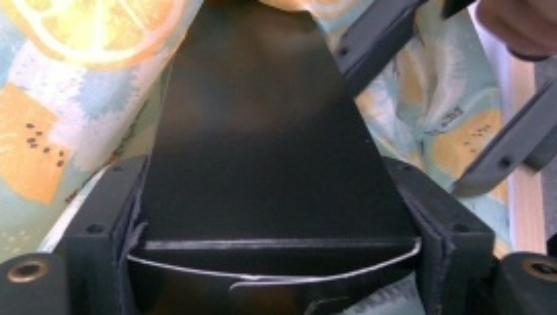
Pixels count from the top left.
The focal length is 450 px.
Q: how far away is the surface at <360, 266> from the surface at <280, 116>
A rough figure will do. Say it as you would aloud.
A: Thirty-nine millimetres
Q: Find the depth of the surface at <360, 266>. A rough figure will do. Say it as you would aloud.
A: Seventy millimetres
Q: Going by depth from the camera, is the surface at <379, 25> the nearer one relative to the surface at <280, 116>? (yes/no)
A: No
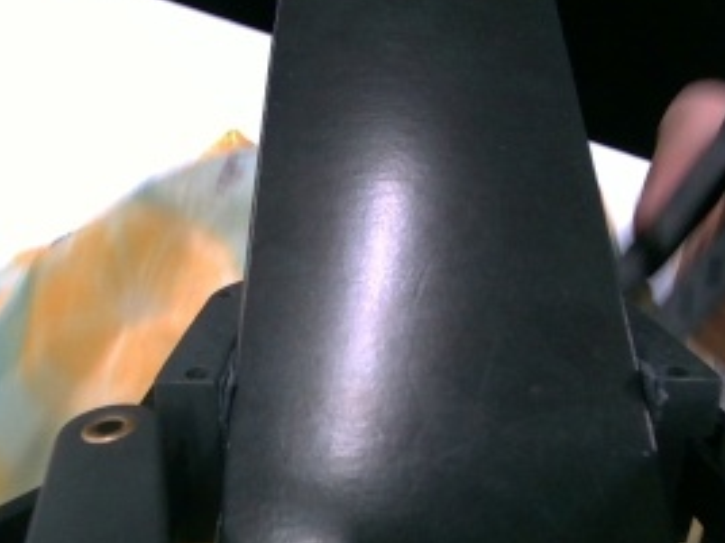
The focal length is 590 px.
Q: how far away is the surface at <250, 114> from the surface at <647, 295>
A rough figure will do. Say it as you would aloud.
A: Two hundred fifty-six millimetres
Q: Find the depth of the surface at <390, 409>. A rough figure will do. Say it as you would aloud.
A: Seventy-three millimetres
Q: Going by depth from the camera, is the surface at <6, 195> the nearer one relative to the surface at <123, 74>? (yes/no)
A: Yes
